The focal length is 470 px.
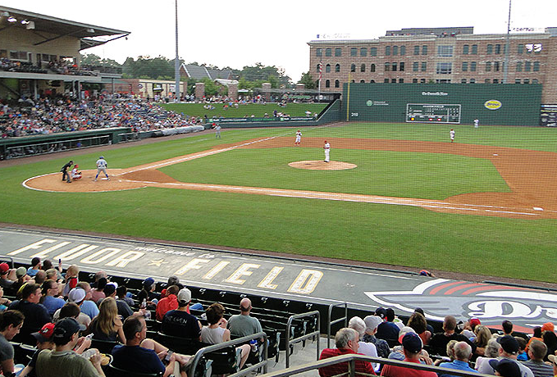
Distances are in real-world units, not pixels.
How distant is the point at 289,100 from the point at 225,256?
59632mm

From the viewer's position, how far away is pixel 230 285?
11306 millimetres

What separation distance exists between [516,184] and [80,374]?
79.8ft

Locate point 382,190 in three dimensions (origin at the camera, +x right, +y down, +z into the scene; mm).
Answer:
(4843, 94, 22102)

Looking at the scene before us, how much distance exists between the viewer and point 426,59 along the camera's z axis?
67.6 metres

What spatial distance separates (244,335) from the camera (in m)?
6.32

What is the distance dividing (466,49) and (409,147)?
3045 cm

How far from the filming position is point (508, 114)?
2315 inches

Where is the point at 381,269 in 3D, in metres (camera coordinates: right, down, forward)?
(2.67, 2.10, 12.37)

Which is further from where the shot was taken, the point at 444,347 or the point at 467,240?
the point at 467,240

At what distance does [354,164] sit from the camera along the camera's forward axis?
1184 inches

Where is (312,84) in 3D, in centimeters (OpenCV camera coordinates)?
(574, -1746, 7896)

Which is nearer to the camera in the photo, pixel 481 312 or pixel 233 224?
pixel 481 312

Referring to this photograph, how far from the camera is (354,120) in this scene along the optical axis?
65.0 metres

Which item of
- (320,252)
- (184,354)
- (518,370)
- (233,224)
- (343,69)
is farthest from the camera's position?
(343,69)

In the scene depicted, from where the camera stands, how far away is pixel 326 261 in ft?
43.2

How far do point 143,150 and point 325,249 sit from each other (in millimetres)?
25789

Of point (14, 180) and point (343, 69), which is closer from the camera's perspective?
point (14, 180)

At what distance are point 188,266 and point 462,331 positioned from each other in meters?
7.59

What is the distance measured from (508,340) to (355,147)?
34954 millimetres

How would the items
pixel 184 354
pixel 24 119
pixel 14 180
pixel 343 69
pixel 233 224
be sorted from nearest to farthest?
1. pixel 184 354
2. pixel 233 224
3. pixel 14 180
4. pixel 24 119
5. pixel 343 69

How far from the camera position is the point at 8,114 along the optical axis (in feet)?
119

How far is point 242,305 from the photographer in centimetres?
660
